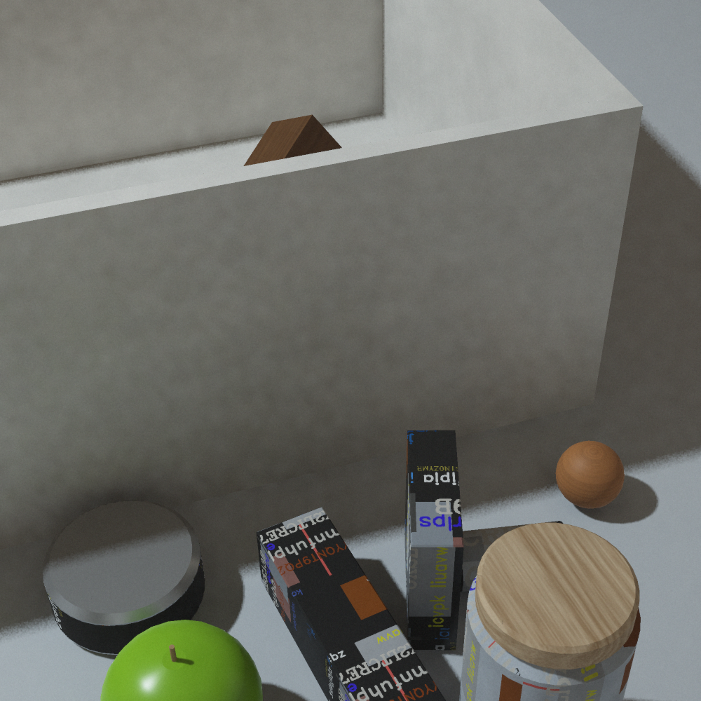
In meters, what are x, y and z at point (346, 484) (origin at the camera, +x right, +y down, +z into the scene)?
(-0.002, 0.081, 0.734)

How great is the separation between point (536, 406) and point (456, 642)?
0.181 m

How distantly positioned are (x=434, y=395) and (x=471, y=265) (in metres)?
0.097

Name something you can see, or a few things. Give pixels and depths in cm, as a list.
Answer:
- box [432, 540]: 58.9 cm
- ball [589, 474]: 69.1 cm

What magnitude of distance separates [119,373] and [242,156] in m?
0.403

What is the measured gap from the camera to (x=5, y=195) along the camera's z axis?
967 mm

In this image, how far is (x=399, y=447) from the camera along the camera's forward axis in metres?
0.751

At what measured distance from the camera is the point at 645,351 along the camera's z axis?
82.1 centimetres

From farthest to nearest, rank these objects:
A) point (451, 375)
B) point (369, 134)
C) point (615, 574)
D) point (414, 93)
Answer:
point (369, 134) → point (414, 93) → point (451, 375) → point (615, 574)

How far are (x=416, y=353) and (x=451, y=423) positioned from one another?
0.070m

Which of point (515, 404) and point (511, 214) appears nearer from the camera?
point (511, 214)

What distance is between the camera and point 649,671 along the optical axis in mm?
633

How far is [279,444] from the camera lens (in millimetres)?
716

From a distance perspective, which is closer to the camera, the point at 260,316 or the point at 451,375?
the point at 260,316

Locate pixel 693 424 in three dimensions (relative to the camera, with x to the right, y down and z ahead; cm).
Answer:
(21.9, 4.7, 76.8)

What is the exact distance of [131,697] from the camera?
551mm

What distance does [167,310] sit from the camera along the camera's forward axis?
626mm

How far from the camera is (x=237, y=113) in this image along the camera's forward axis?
1.011 metres
